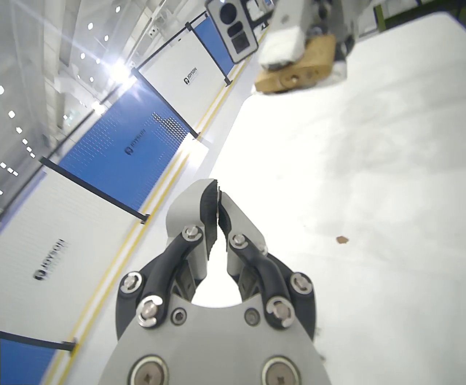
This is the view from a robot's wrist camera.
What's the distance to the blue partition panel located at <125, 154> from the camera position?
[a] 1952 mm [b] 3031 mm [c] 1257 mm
[a] 1952 mm
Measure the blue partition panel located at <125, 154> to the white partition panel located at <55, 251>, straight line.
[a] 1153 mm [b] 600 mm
[a] 1153 mm
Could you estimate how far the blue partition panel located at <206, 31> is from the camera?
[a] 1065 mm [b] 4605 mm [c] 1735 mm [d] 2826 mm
[d] 2826 mm
